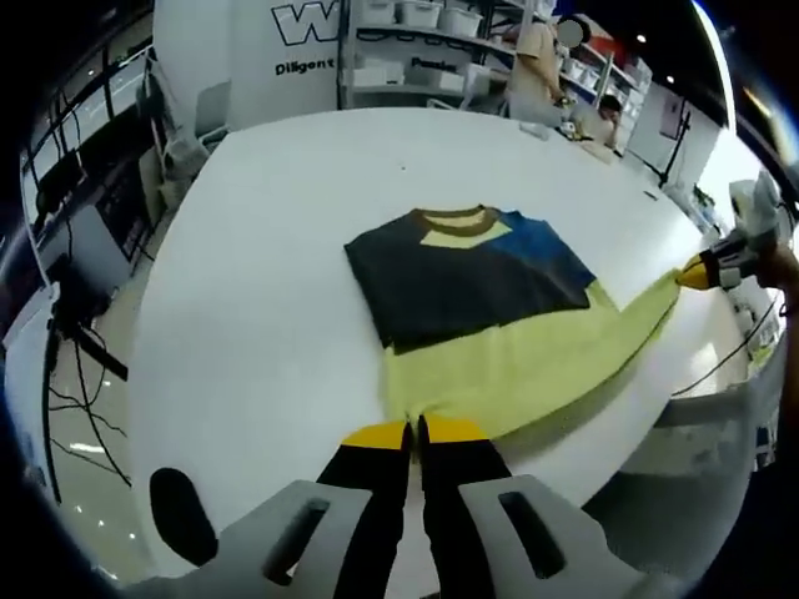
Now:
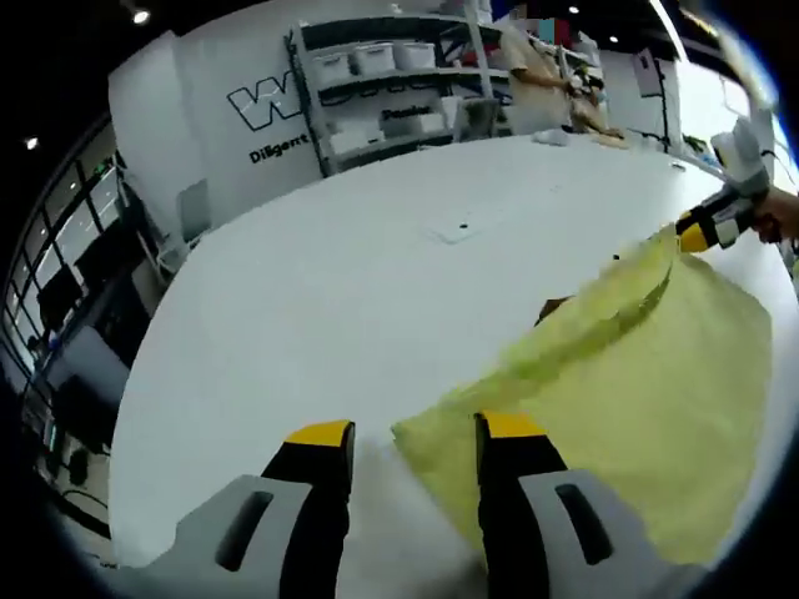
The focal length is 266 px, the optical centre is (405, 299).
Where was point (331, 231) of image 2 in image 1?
[330, 152]
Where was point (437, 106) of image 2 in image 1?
[464, 69]
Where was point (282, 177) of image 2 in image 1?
[300, 93]
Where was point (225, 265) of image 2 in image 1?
[254, 157]
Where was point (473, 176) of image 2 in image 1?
[438, 141]
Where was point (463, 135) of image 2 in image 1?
[473, 101]
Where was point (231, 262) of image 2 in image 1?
[259, 157]
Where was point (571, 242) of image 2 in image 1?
[461, 192]
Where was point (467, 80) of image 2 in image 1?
[502, 56]
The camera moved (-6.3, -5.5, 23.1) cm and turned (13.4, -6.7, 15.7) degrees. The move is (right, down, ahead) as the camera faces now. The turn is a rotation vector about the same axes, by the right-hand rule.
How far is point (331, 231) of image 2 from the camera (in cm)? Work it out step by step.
Same point in image 1: (330, 152)
Lens distortion: too large to triangulate
Depth ≈ 36.2 cm
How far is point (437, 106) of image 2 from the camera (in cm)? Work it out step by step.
Same point in image 1: (464, 69)
Lens distortion: too large to triangulate
Depth ≈ 190.3 cm
